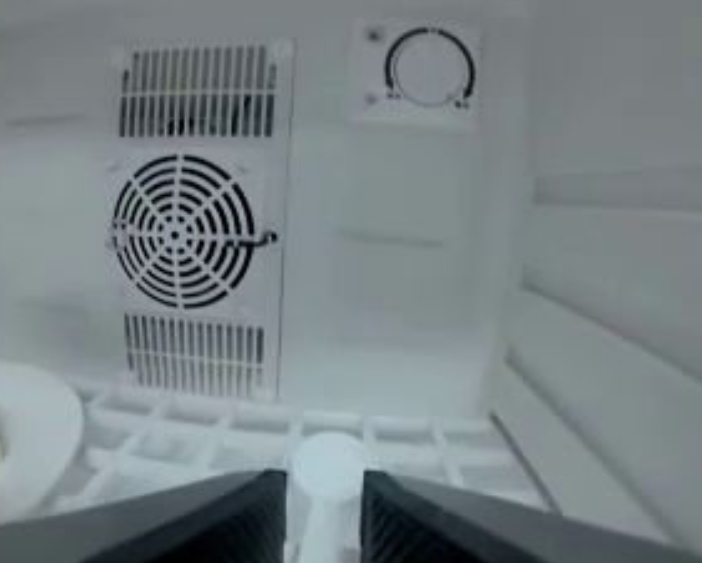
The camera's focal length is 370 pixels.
Q1. What's the range from the camera to point column 227, row 128? Tell me briefly.
A1. Looks like 7.1 inches.

Q2. Find the distance between point column 38, row 41 and the camera. Answer in a sentence.
A2. It's 6.4 inches away.

Q3. Tell me how far into the scene point column 299, row 70 sits, measured from the camera. Answer in a sentence.
A3. Point column 299, row 70 sits about 6.8 inches away.

Q4. point column 372, row 369 or point column 641, row 447 nearer to camera
Answer in a sentence.
A4. Point column 641, row 447 sits closer.

Q5. How far from the camera would you say point column 247, row 501 is? Answer in a sentence.
A5. It's 3.4 inches away.

Q6. Quick one: depth of point column 648, row 235? Answer in a sentence.
A6. I'd estimate 4.0 inches.

Q7. I'd like to know the distance between point column 648, row 235 and point column 299, row 70. Tell me briefly.
A7. Roughly 6.5 inches.

